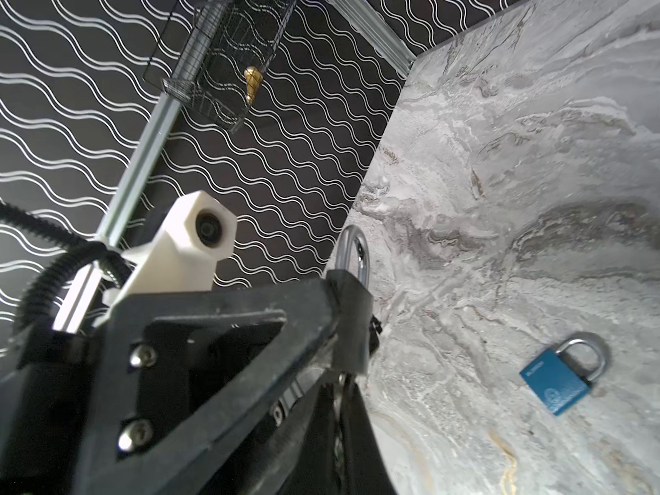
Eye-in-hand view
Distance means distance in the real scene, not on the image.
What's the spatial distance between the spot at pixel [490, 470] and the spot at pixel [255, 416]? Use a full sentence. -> Measured point to point, the spot at pixel [490, 470] and the spot at pixel [255, 416] are 28.3 cm apart.
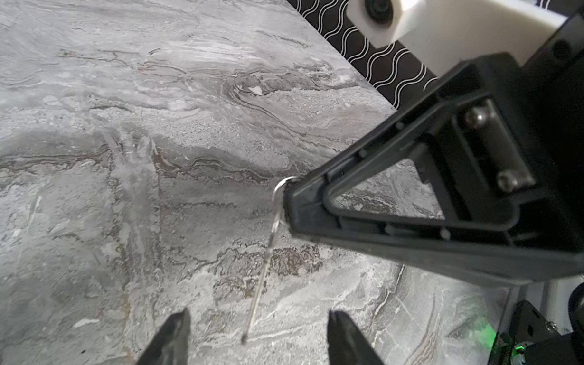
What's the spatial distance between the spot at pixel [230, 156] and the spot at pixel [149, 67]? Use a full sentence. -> Measured point to point, the spot at pixel [230, 156] and the spot at pixel [149, 67] are 14.9 cm apart.
